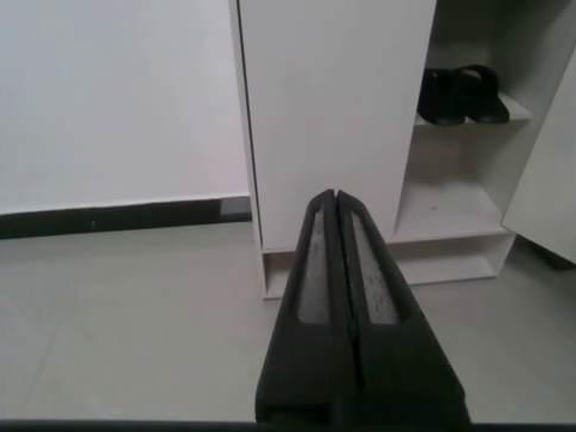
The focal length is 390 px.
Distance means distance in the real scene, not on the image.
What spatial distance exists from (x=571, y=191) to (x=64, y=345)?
2.874 feet

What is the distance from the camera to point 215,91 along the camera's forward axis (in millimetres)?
743

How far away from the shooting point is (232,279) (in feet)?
2.61

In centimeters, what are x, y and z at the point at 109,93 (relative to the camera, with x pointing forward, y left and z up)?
(72.9, 32.4, 22.4)

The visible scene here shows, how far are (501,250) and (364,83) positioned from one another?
460mm

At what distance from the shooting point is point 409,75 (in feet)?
1.64

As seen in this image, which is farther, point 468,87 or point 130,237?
point 130,237

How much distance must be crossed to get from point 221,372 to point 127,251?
0.36 metres

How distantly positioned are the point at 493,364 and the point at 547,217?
0.853 feet

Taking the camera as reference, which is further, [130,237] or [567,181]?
[130,237]

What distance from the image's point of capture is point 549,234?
63.6cm

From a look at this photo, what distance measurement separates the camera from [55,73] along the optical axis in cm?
70.2

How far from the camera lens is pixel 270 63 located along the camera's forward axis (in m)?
0.47

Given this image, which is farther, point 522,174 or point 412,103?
point 522,174

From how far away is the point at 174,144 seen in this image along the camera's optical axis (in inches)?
31.51

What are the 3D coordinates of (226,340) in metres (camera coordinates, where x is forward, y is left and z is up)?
(0.695, 0.109, -0.219)

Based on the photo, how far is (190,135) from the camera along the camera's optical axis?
2.594 ft

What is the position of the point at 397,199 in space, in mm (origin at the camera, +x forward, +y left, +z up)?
(626, -176, 26)

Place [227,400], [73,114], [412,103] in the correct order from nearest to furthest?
[412,103] < [227,400] < [73,114]

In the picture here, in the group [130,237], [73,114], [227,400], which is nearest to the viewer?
[227,400]

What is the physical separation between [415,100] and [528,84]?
0.814 feet

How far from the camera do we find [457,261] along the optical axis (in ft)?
2.58

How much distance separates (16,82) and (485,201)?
0.89 meters
